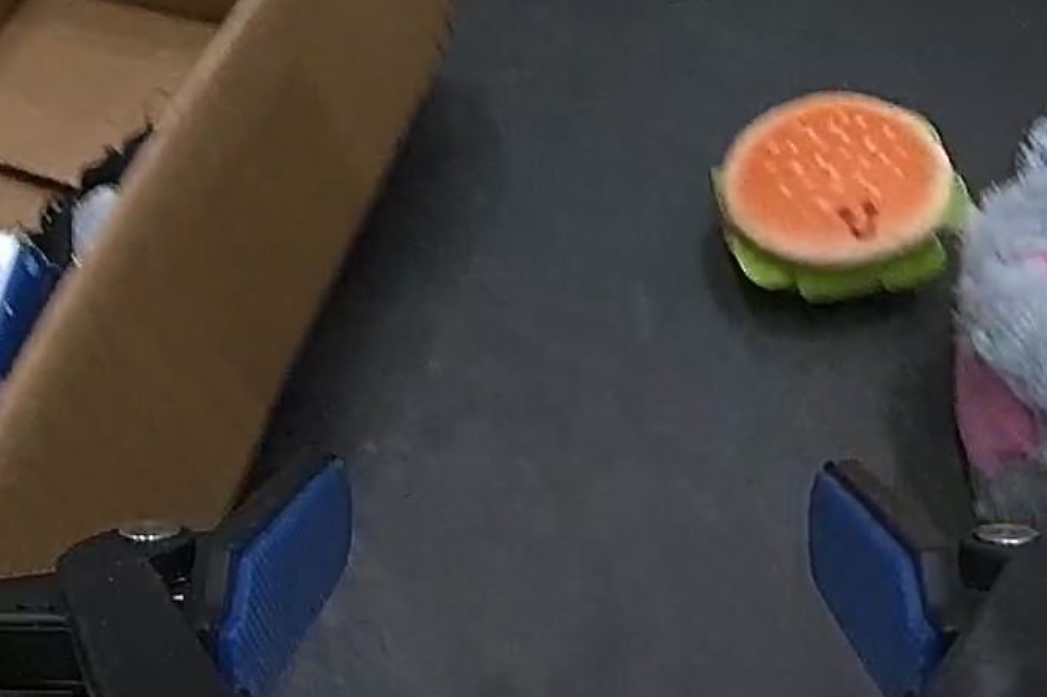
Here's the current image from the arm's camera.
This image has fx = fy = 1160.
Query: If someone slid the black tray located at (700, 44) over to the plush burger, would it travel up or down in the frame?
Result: down
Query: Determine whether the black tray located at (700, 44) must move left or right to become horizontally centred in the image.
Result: left
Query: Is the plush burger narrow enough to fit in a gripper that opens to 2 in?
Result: no
